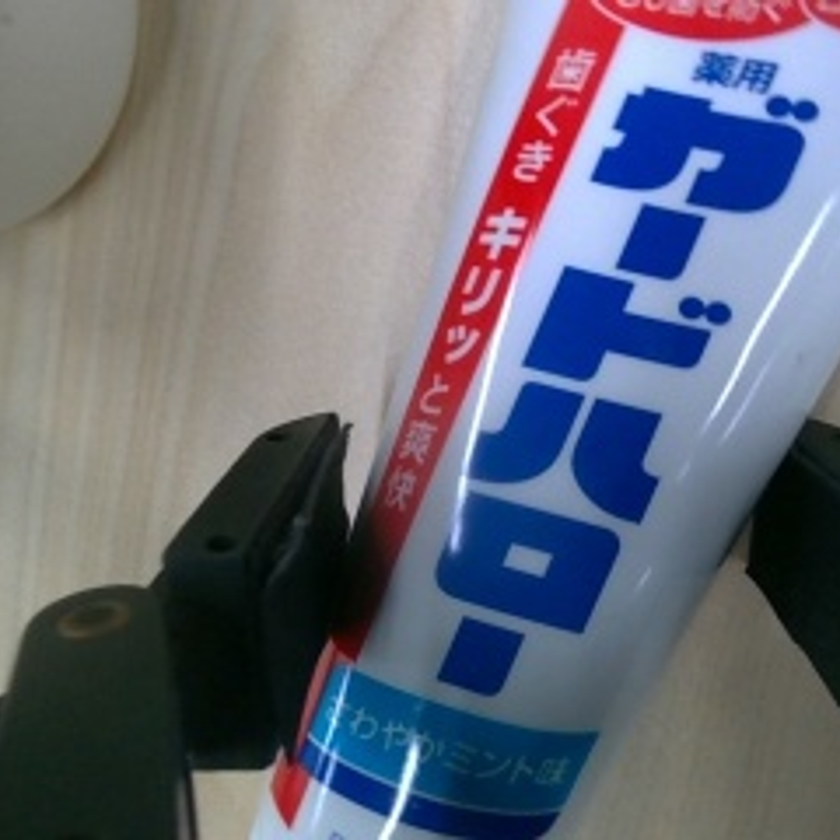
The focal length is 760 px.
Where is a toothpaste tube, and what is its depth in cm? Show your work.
Pixel: (722, 141)
Endpoints: (438, 286), (765, 482)
Apparent size = sqrt((765 - 438)**2 + (482 - 286)**2) = 381 px
Actual size ~ 3.9 cm
Distance = focal length * actual size / apparent size = 760 * 3.9 / 381 = 7.8 cm
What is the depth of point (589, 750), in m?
0.085
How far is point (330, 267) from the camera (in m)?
0.117
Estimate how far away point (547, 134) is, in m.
0.088
